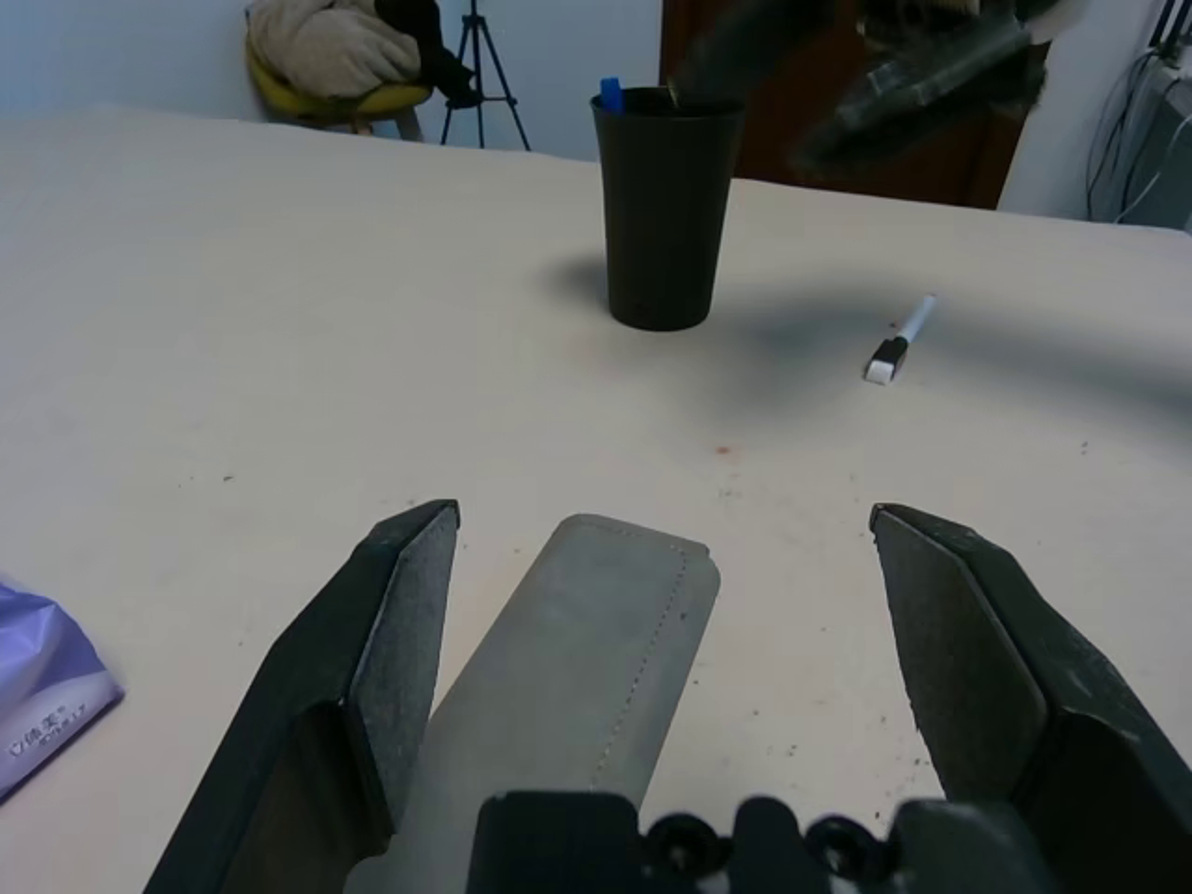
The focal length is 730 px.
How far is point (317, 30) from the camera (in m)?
1.391
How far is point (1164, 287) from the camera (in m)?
0.453
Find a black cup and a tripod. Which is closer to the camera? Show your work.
Black cup: at (667, 159), depth ~ 34.6 cm
Tripod: at (474, 32), depth ~ 199.4 cm
Depths: 34.6 < 199.4
Closer: black cup
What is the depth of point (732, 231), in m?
0.541
